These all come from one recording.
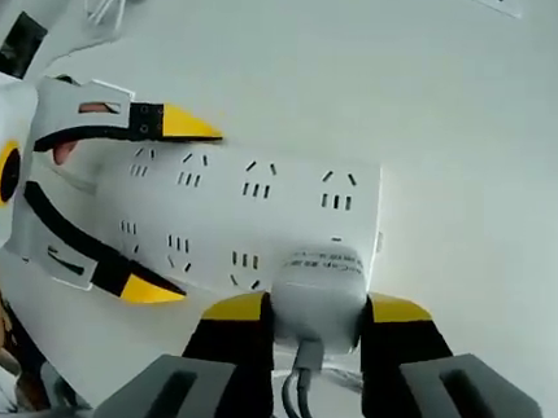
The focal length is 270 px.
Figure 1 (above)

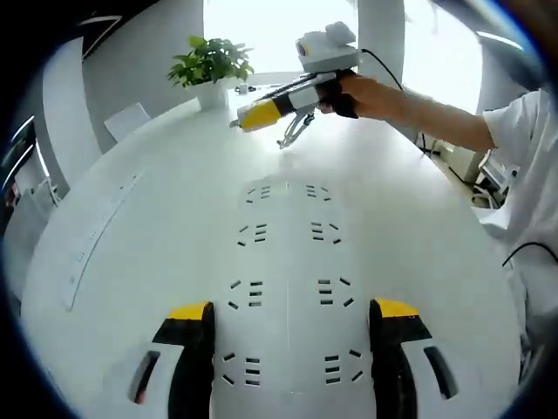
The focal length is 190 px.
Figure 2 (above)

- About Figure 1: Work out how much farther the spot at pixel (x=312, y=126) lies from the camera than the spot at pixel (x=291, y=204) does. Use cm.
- 2.9 centimeters
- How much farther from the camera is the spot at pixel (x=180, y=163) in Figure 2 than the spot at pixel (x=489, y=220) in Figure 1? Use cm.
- 13.1 centimeters
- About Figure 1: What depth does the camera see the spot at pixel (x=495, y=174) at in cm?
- 15.0 centimeters
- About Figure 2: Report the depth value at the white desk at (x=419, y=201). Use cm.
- 19.5 centimeters
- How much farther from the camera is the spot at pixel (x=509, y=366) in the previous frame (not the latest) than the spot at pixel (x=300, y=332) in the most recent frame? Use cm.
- 5.5 centimeters
